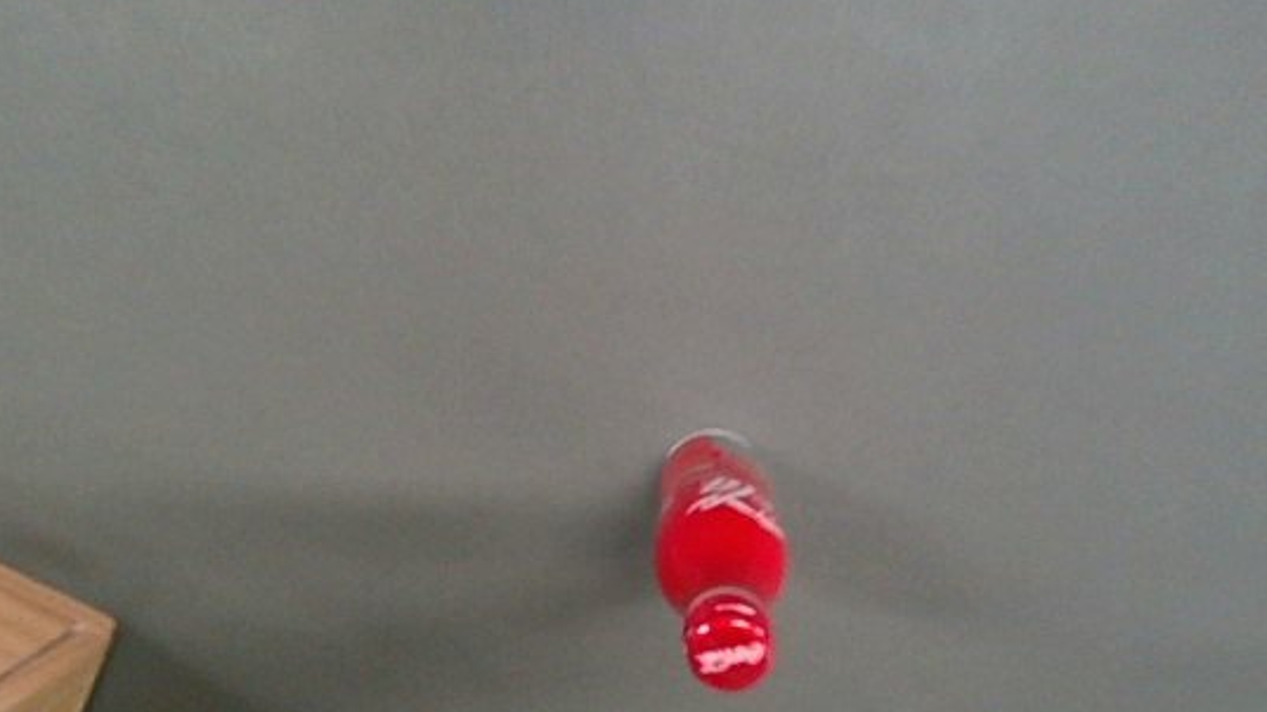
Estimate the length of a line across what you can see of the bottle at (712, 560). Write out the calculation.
True span ≈ 4.6 cm
Edge pixels: (655, 560), (785, 560)
Span in pixels = 785 - 655 = 130 px
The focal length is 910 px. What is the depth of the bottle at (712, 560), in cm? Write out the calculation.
Distance from the camera = focal length * true span / span in pixels = 910 * 4.6 / 130 = 32.2 cm
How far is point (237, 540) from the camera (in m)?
0.471
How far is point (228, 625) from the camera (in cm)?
48.5
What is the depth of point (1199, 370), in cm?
43.7
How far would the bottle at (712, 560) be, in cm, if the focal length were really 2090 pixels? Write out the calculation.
Distance from the camera = focal length * true span / span in pixels = 2090 * 4.6 / 130 = 74.0 cm
